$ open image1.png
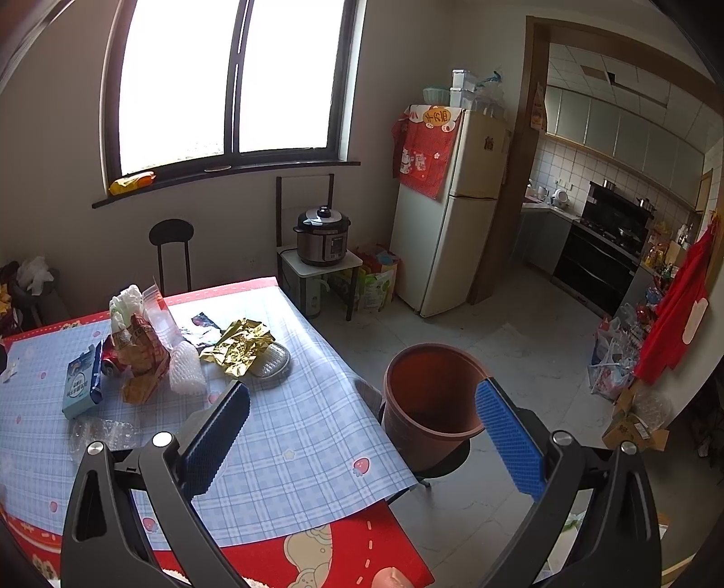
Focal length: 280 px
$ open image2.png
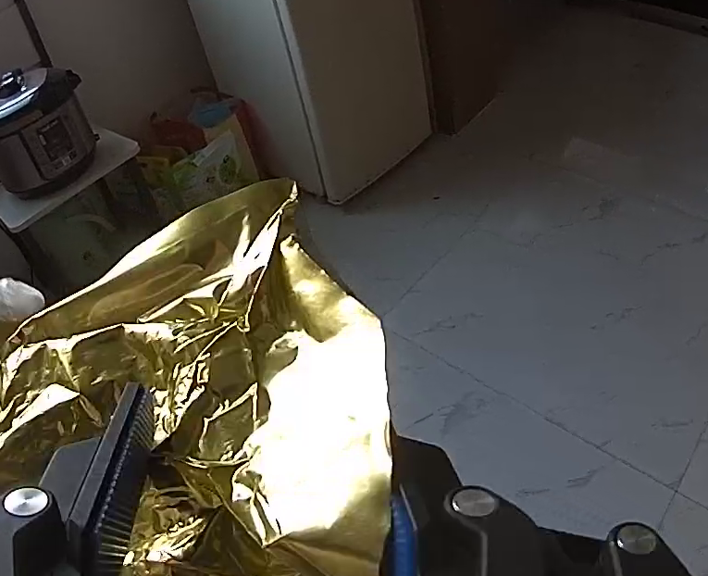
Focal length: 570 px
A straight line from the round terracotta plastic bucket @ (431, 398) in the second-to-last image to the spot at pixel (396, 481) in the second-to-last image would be 15.4 inches long.
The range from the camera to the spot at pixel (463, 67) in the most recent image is 69.5 inches.
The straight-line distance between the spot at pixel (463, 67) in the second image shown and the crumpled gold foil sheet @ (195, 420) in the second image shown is 73.2 inches.
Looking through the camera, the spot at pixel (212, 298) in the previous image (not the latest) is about 26.4 inches away.
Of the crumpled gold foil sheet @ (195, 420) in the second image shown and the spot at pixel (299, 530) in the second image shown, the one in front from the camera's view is the spot at pixel (299, 530) in the second image shown.
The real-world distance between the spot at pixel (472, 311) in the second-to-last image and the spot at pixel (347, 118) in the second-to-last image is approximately 64.1 inches.
